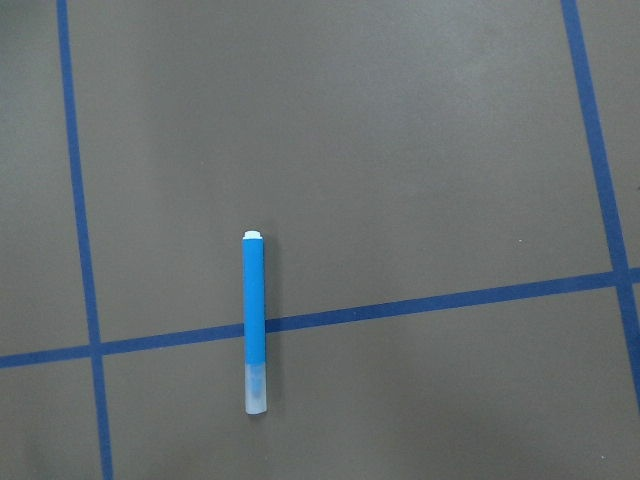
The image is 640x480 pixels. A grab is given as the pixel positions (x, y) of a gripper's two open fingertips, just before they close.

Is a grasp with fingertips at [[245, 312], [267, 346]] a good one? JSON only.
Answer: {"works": false, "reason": "too_narrow"}

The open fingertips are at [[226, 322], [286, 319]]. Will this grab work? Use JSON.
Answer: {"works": true}

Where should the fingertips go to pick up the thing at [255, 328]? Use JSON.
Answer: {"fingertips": [[233, 320], [279, 321]]}

